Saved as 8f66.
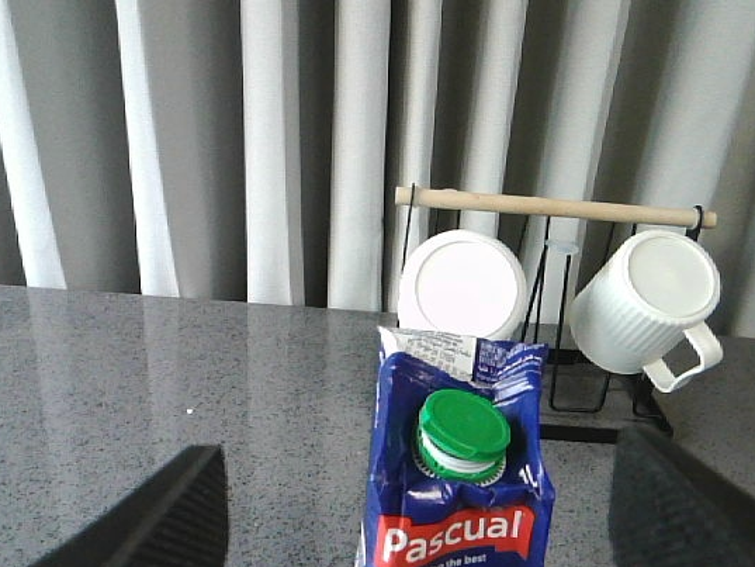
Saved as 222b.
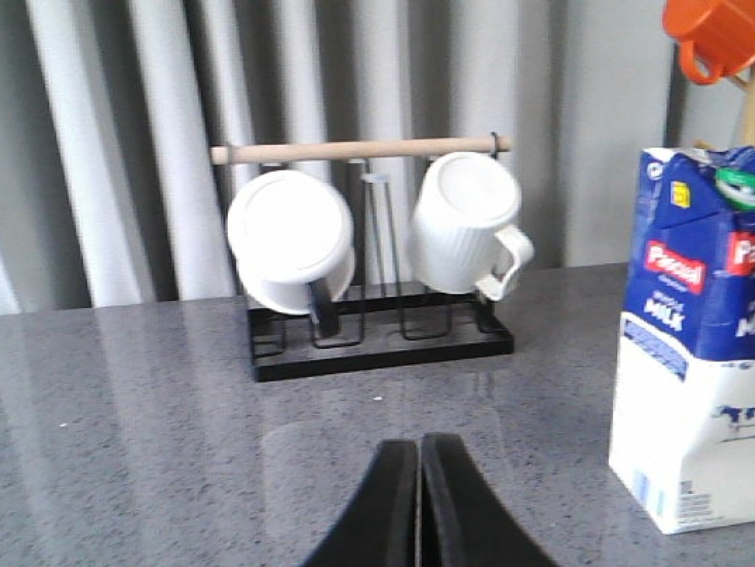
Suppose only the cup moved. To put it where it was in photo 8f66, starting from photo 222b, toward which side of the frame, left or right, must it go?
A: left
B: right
B
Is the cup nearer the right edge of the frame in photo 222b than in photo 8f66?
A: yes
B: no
B
